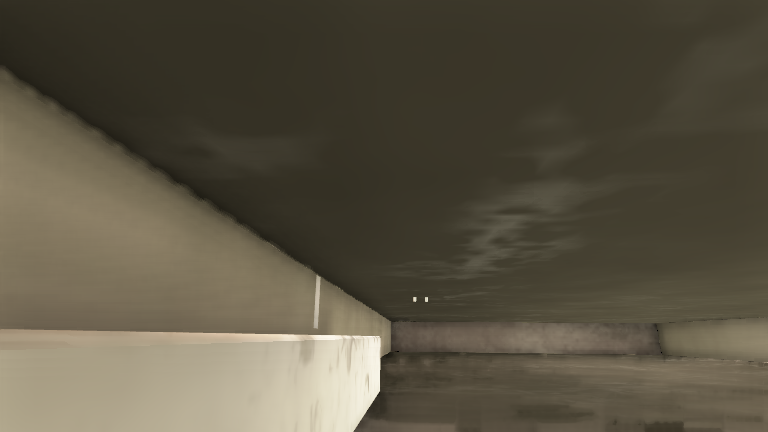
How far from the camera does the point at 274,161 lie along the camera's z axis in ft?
0.485

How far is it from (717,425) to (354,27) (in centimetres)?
37.1

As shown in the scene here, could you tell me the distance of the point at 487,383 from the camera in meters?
0.536

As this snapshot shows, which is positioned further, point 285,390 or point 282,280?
point 282,280

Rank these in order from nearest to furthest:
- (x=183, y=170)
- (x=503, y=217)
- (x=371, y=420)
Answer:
(x=183, y=170) → (x=503, y=217) → (x=371, y=420)

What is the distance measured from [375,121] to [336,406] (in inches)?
6.01

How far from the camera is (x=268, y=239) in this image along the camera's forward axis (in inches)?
10.56

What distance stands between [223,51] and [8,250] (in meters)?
0.074

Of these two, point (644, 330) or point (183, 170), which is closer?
point (183, 170)

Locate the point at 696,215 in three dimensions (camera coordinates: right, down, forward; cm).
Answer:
(16.1, 0.0, 20.7)

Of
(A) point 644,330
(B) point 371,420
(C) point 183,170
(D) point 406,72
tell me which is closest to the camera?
(D) point 406,72

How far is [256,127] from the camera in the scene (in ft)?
0.406

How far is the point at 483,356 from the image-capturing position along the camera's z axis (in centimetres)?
130.0

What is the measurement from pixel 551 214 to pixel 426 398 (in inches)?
10.58

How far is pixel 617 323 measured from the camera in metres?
1.611

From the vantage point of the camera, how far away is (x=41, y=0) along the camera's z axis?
7.7 cm

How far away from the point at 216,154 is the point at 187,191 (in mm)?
46

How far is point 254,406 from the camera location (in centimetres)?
10.1

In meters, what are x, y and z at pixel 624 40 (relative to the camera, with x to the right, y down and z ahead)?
(0.052, -0.038, 0.086)

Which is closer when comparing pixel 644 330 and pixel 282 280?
pixel 282 280

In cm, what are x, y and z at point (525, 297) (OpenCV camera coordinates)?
(22.4, 12.9, 63.5)

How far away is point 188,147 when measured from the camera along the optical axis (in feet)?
0.451

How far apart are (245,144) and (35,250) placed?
0.063 metres
